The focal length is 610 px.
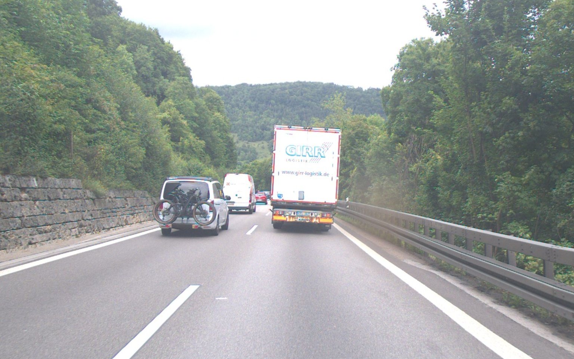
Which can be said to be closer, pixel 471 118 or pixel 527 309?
pixel 527 309

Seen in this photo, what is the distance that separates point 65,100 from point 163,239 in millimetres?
6232

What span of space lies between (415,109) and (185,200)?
18162mm

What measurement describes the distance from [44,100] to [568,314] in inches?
559

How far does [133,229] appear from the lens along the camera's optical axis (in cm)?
2301

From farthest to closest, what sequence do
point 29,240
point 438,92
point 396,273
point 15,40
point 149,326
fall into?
point 438,92
point 15,40
point 29,240
point 396,273
point 149,326

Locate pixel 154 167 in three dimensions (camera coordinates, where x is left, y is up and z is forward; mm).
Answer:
(6558, 571, 30332)

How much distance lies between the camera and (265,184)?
22.3m

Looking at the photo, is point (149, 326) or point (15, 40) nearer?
point (149, 326)

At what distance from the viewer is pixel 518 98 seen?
812 inches

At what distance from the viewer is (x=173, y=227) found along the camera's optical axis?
18.3m

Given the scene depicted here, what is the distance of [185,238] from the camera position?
19033 millimetres

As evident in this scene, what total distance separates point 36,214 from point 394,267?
903 centimetres

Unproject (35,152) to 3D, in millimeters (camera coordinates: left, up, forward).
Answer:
(6680, 679, 16354)

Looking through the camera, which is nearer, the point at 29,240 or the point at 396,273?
the point at 396,273

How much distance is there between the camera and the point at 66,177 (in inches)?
729

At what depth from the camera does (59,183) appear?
17.6 meters

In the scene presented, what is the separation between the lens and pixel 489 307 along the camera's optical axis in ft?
27.9

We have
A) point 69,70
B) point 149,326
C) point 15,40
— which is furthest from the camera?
point 69,70

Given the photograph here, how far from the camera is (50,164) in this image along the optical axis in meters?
17.4

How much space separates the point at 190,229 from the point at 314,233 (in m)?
6.51

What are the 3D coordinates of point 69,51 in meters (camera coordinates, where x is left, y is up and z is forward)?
(8.10, 4.52, 22.99)

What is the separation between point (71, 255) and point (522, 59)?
47.6ft
